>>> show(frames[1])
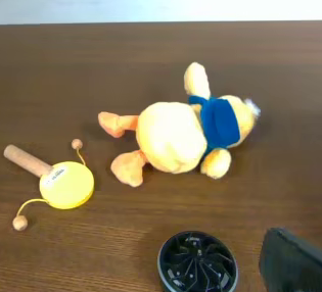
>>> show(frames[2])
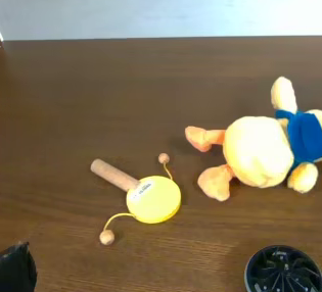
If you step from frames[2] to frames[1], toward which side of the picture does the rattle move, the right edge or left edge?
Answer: Left edge.
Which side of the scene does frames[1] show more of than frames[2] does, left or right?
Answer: Right.
